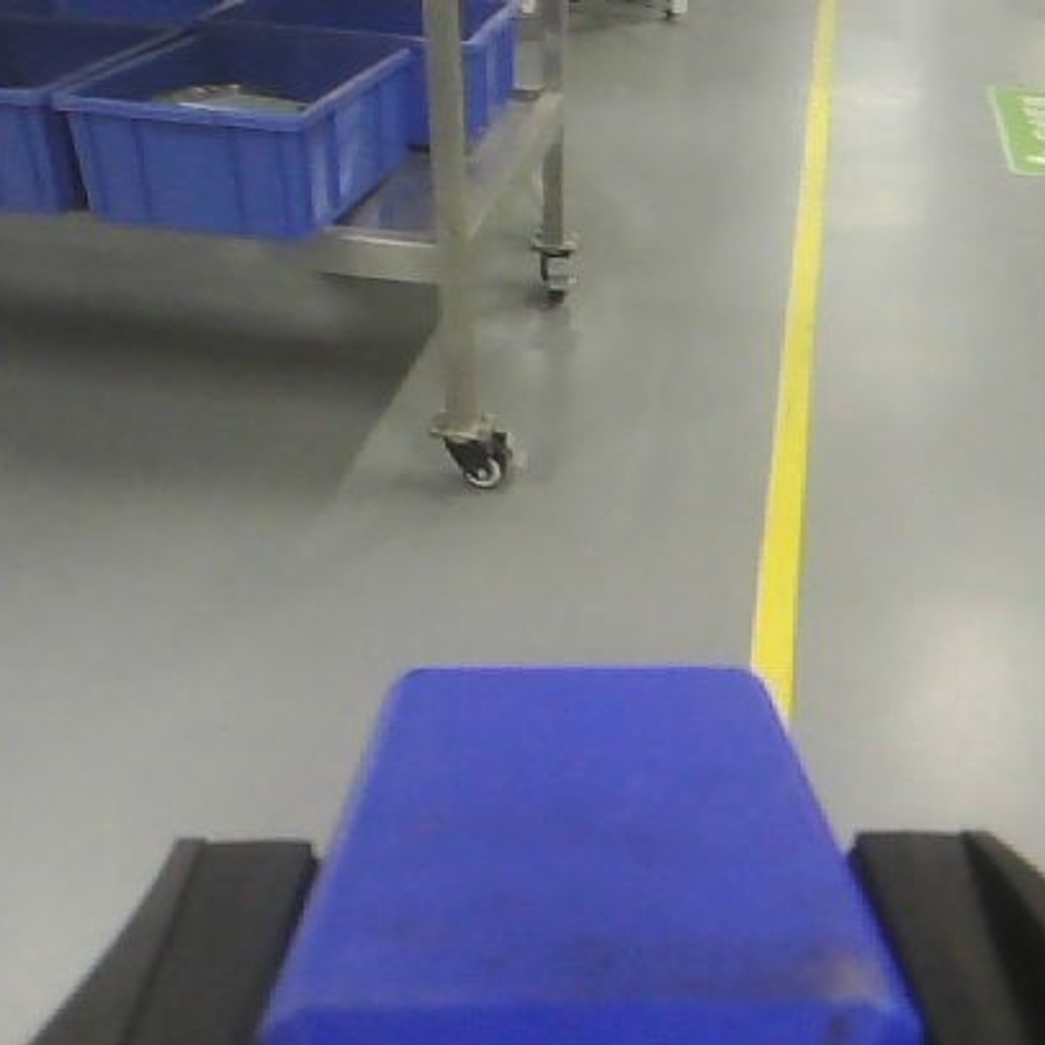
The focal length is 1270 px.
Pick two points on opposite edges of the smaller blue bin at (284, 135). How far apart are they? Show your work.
Actual span ≈ 51.4 cm
Edge pixels: (71, 120), (405, 144)
Apparent span = √((405 - 71)² + (144 - 120)²) = 335 px
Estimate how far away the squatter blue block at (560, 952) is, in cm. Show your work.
Actual span ≈ 4.2 cm
Edge pixels: (289, 952), (886, 952)
Apparent span = 886 - 289 = 597 px
Depth = focal length × actual span / apparent span = 1270 × 4.2 / 597 = 8.9 cm
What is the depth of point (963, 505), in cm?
196.5
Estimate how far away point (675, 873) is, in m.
0.098
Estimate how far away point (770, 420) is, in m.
2.133
